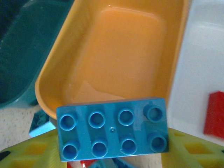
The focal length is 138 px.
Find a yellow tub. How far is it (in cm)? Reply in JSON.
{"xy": [52, 84], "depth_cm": 19.3}
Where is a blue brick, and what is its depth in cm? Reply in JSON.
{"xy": [112, 129], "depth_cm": 7.1}
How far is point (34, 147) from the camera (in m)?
0.066
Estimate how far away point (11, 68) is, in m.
0.247
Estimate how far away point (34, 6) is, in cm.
28.4
